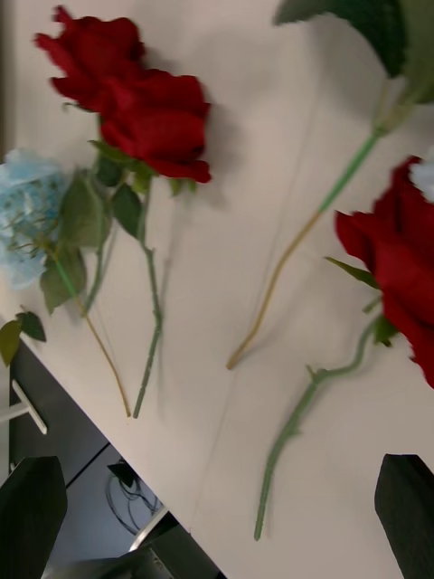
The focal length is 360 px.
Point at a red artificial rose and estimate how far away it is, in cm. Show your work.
Location: (88, 51)
Endpoints: (62, 69), (126, 18)
Size in pixels = sqrt((126 - 62)^2 + (69 - 18)^2) = 82 px
Actual size ≈ 5.9 cm
Depth = focal length * actual size / size in pixels = 360 * 5.9 / 82 = 25.9 cm
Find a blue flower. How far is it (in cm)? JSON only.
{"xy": [31, 195], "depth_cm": 36.7}
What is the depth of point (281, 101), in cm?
22.2
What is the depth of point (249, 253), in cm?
26.0
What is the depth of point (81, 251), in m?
0.42
